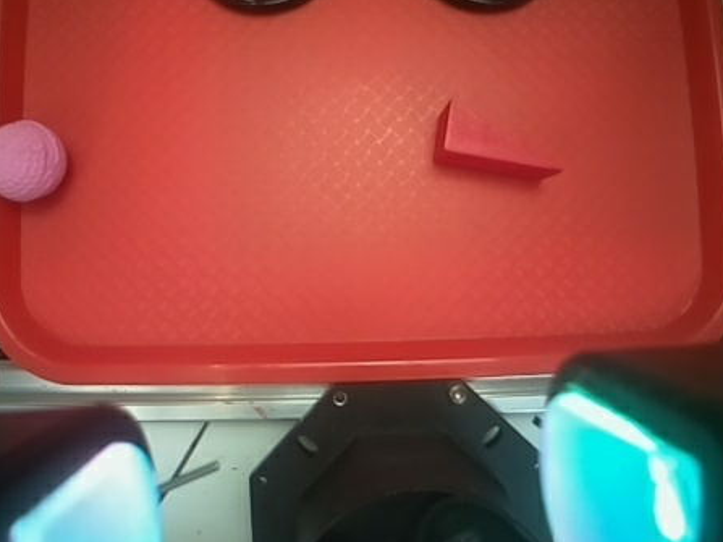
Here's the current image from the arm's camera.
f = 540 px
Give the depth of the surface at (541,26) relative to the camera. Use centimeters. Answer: About 28.4 cm
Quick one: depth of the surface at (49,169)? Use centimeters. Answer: About 25.9 cm
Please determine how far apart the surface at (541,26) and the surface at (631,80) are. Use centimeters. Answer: About 5.8 cm
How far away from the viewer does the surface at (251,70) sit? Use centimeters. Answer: About 28.3 cm
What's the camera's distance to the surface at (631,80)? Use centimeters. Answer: About 28.5 cm
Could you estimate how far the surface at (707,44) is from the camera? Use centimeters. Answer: About 27.6 cm
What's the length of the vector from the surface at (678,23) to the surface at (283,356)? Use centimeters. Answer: About 28.6 cm
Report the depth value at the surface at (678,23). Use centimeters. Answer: About 28.6 cm
